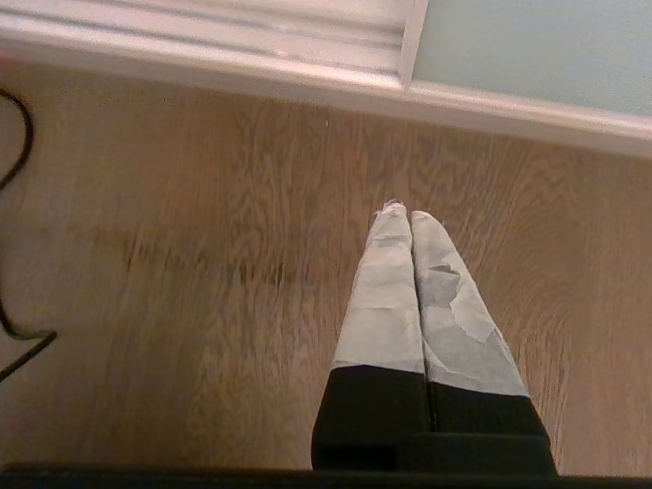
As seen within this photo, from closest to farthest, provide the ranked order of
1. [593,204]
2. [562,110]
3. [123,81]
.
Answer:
1. [562,110]
2. [593,204]
3. [123,81]

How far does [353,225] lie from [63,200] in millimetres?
441

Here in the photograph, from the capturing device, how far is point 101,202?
0.69m

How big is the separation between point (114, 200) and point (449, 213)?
1.678 feet

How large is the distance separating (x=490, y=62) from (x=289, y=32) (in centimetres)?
29.2

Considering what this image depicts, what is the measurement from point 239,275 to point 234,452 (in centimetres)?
24.9

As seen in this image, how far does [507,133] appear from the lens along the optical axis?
0.68 m

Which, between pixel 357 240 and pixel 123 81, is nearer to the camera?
pixel 357 240

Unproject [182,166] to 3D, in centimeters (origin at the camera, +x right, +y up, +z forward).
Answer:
(-21.9, 12.0, 69.7)

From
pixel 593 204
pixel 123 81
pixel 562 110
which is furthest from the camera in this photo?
pixel 123 81

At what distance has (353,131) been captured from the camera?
69.2 centimetres

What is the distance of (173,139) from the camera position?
2.313ft

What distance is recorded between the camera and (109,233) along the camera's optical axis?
685 mm

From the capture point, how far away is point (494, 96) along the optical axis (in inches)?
23.68

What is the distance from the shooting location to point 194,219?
2.238ft

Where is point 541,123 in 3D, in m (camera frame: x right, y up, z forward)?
(0.328, 0.185, 0.638)

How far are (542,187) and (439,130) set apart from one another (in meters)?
0.19

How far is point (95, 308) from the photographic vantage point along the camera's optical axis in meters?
0.67

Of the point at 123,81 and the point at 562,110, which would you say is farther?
the point at 123,81

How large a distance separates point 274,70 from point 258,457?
0.55 m

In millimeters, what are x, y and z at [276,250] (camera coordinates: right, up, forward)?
(-72, -10, 667)

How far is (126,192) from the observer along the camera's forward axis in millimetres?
694
